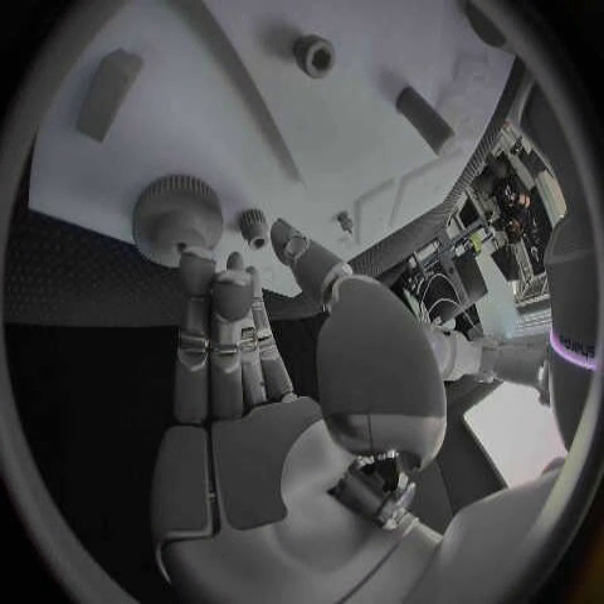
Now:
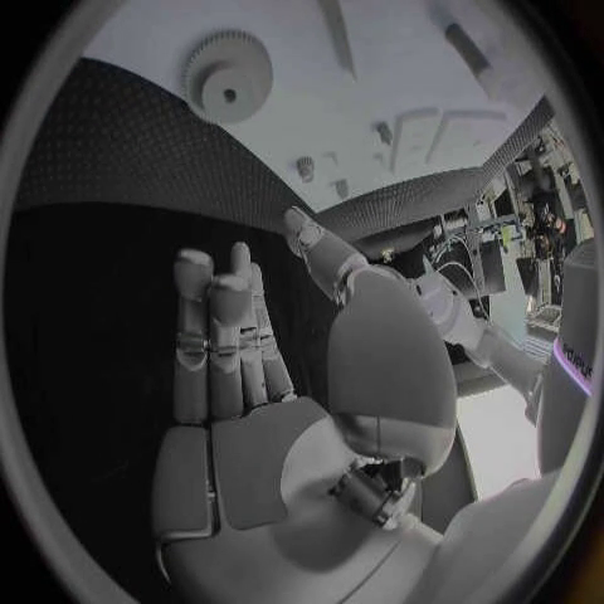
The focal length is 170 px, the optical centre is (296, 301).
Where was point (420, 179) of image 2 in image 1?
[387, 237]
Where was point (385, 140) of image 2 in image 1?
[346, 229]
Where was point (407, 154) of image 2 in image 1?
[370, 227]
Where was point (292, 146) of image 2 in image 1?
[256, 259]
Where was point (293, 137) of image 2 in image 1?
[256, 252]
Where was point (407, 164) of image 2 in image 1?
[371, 234]
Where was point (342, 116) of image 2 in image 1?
[301, 220]
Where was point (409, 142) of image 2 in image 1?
[371, 218]
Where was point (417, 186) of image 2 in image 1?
[385, 244]
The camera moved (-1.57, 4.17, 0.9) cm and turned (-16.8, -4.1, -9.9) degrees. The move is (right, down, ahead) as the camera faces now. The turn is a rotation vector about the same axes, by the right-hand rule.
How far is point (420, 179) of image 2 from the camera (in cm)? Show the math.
In image 1: (387, 237)
Lens distortion: too large to triangulate
Estimated depth ~ 25.5 cm
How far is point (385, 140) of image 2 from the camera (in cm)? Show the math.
In image 1: (346, 229)
Lens distortion: too large to triangulate
Estimated depth ~ 14.0 cm
